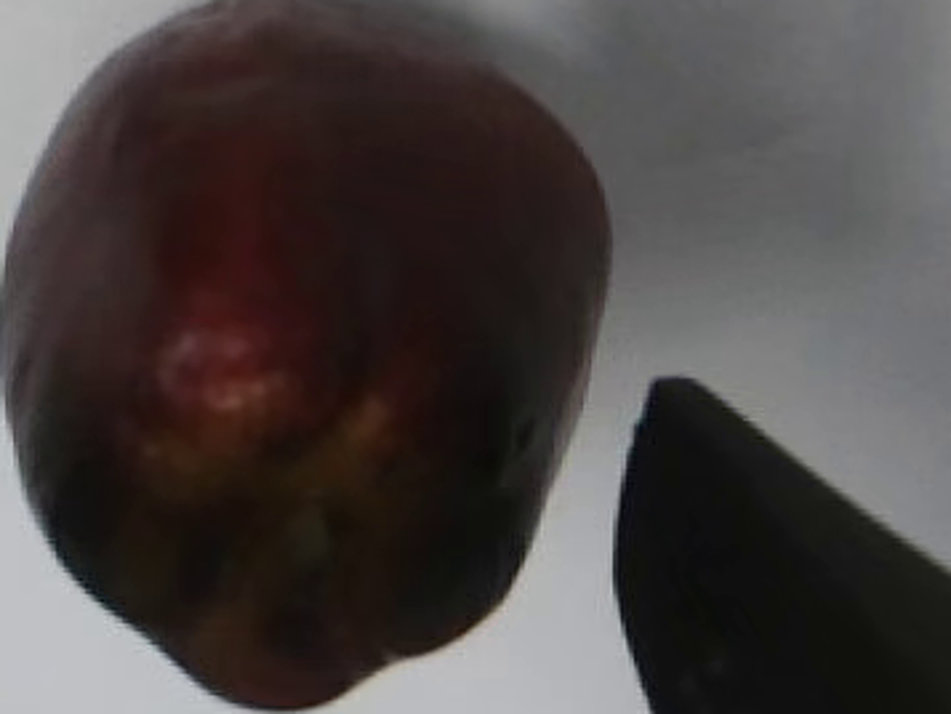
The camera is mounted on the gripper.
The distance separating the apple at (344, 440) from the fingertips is 1.5 cm.
